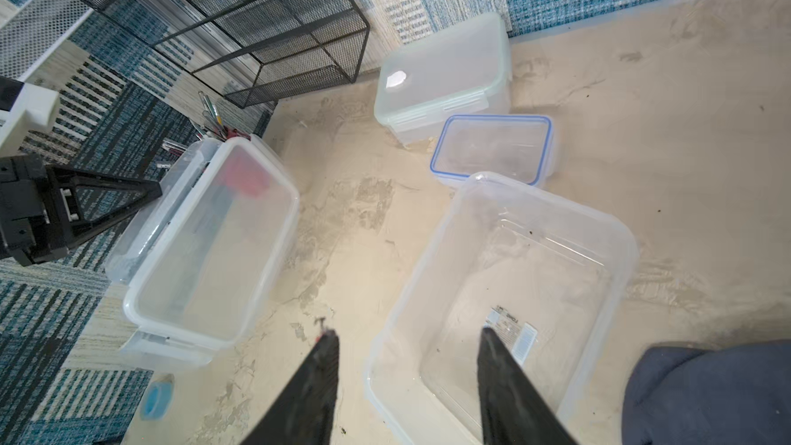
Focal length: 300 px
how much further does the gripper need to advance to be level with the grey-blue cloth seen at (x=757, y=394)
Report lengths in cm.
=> 6.2
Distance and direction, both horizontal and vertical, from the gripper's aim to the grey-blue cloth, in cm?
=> right: 23.8, then down: 12.7
